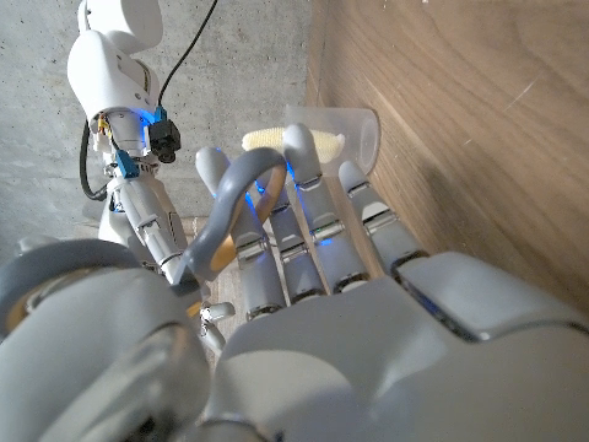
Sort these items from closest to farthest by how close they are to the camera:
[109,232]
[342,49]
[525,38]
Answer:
[525,38] < [109,232] < [342,49]

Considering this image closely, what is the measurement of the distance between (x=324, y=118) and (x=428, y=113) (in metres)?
0.11

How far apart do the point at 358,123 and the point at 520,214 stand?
7.50 inches

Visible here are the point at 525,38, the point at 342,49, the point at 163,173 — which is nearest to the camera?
the point at 525,38

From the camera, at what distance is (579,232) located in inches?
4.46

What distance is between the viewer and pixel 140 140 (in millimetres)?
299

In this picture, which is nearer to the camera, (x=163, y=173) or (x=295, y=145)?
(x=295, y=145)

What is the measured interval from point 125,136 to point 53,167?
93.1 centimetres

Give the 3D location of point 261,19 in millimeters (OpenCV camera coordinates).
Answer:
(-88, -482, 716)

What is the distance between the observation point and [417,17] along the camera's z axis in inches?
9.02

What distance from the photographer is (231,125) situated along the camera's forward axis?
0.89m

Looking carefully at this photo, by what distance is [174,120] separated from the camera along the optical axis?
2.809 feet

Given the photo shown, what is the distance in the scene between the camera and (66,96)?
78.5 centimetres

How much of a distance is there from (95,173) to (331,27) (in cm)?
93.2

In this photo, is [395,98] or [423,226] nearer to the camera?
[423,226]

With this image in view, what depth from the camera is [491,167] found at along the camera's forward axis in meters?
0.15

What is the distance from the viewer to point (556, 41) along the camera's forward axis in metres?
0.12

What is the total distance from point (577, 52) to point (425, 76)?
10.9 centimetres

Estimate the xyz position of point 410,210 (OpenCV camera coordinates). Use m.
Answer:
(0.094, -0.008, 0.235)

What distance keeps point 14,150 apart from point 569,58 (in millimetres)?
1314

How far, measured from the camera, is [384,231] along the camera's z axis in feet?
0.34

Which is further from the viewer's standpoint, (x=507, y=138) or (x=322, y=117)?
(x=322, y=117)

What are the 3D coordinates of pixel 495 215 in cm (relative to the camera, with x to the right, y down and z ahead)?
(10.3, -0.2, 15.2)
